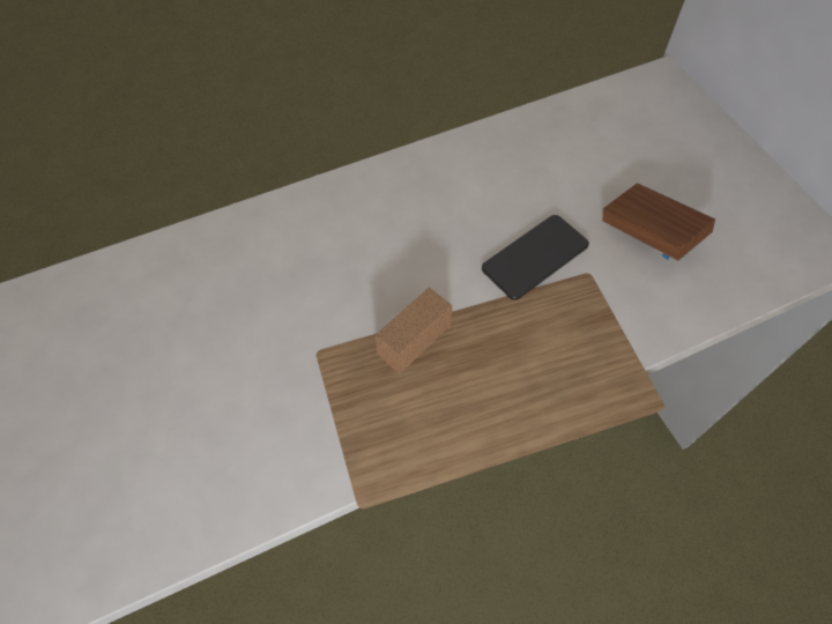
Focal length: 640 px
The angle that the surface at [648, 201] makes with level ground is 15 degrees.
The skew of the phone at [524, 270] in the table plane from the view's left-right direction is 39 degrees.
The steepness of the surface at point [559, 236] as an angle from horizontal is 0 degrees.
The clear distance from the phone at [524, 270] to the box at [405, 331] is 9.2 centimetres.
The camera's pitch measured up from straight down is 30 degrees.
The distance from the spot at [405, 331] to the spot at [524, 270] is 21.4 centimetres.
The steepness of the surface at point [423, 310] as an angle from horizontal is 0 degrees.
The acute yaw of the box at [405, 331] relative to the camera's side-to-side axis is 46 degrees.
